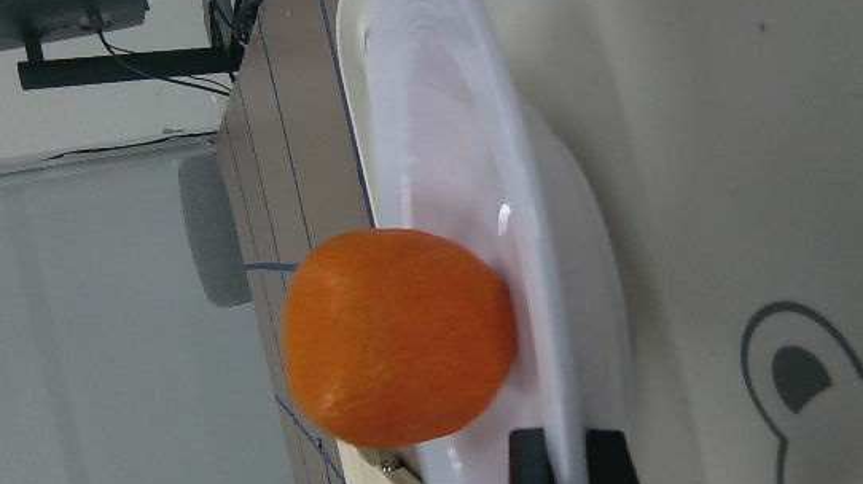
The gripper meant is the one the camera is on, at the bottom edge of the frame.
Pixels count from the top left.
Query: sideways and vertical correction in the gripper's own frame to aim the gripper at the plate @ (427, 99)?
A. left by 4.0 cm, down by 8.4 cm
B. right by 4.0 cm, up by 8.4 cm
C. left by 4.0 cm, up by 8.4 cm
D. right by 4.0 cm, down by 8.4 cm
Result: C.
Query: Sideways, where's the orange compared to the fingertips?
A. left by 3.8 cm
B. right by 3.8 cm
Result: A.
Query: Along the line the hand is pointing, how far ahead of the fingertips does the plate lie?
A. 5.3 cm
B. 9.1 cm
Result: B.
